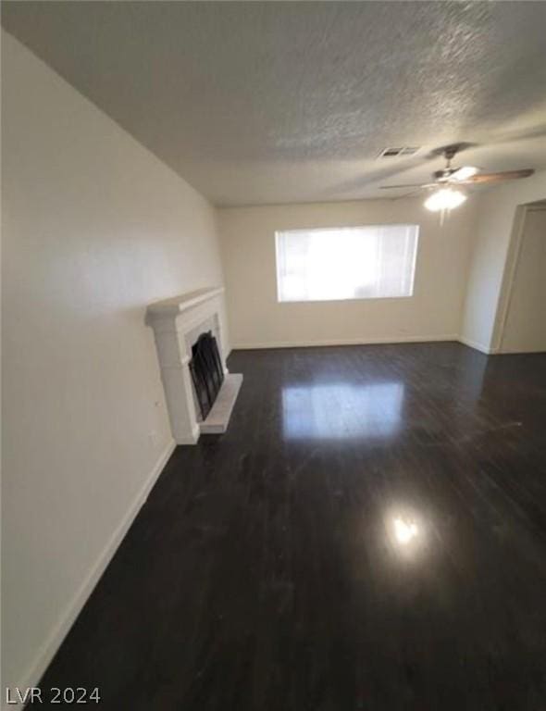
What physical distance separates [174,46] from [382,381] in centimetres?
352

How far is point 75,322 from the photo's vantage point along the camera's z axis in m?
1.43

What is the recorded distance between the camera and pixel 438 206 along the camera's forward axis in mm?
2906

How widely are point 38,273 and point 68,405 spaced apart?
1.96 ft

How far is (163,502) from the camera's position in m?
2.02

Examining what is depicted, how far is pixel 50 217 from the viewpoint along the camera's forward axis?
1.30 meters

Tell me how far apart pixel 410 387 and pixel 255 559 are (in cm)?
276

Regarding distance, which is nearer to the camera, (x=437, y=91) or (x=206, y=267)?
(x=437, y=91)

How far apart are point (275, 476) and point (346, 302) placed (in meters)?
3.74

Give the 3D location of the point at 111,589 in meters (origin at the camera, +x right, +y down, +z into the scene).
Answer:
(-0.81, 1.18, 1.47)

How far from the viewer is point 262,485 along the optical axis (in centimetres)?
212

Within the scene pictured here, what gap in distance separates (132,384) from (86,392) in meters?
0.47

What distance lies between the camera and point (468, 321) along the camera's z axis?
5000 mm

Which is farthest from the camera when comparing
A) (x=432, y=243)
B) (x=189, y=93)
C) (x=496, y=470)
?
(x=432, y=243)

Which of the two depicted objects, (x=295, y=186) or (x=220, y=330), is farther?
(x=220, y=330)

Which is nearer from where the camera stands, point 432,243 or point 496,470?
point 496,470

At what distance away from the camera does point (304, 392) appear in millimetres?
3557

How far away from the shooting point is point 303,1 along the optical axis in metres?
1.05

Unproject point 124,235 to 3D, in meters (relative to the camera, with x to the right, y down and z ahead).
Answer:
(-0.98, -0.79, 1.92)

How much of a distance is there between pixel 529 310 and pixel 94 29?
221 inches

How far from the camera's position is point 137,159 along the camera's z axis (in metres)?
2.14

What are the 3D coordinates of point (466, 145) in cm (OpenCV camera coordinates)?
(171, -184, 257)

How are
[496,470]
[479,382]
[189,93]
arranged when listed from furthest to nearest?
1. [479,382]
2. [496,470]
3. [189,93]
